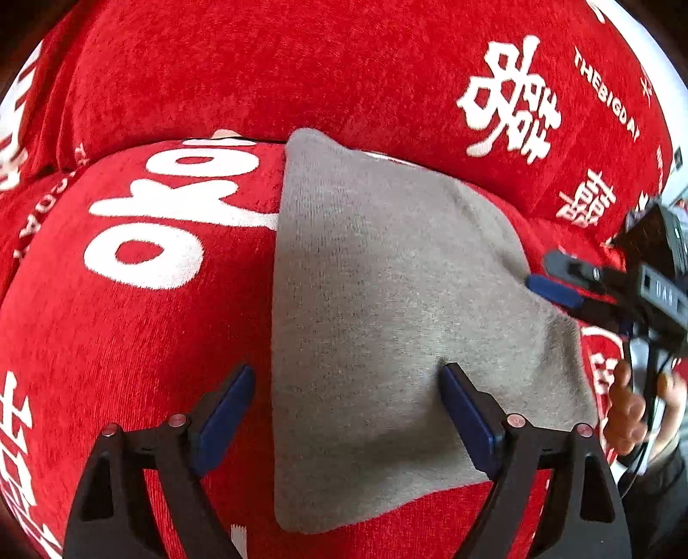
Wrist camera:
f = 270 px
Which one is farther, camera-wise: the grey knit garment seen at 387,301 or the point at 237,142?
The point at 237,142.
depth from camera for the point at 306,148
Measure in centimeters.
Roughly 21.3 cm.
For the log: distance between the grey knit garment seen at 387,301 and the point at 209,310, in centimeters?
Roughly 10.4 cm.
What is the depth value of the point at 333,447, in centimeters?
Roughly 9.5 cm.
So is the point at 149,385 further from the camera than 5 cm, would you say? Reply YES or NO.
YES.
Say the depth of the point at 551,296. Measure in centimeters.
Roughly 17.7 cm.
